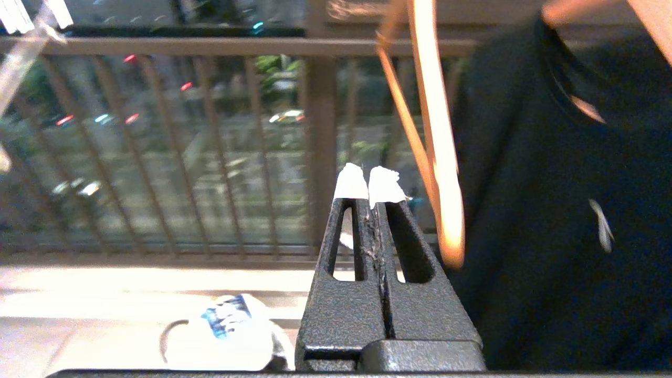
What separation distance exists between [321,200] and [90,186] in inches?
29.91

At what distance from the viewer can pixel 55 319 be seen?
1.429m

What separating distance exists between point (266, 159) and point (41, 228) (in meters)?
0.932

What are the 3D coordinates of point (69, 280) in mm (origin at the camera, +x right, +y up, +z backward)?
(-1012, -345, -1278)

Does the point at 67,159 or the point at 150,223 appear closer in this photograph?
the point at 67,159

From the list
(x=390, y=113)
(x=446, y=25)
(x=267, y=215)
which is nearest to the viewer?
(x=446, y=25)

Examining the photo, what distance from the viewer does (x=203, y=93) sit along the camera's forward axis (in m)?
0.896

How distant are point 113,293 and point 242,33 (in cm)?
116.1

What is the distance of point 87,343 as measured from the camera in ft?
4.500

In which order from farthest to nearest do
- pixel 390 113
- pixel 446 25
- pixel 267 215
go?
pixel 267 215
pixel 390 113
pixel 446 25

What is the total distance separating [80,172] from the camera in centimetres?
107.8

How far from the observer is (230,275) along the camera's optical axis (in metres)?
1.283

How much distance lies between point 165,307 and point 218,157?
75.9 cm

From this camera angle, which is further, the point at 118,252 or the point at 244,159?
the point at 118,252

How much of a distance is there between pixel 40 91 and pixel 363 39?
2.806 feet

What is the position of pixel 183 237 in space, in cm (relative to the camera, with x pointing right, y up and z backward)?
(-57.4, -17.7, -126.8)

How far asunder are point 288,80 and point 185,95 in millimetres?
282

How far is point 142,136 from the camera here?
0.986 meters

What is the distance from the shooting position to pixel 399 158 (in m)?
1.025

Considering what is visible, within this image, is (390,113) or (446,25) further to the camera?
(390,113)

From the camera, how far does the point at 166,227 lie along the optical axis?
1223 millimetres

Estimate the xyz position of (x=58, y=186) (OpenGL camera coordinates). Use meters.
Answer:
(-0.921, 0.009, -1.116)

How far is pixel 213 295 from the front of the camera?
1280mm
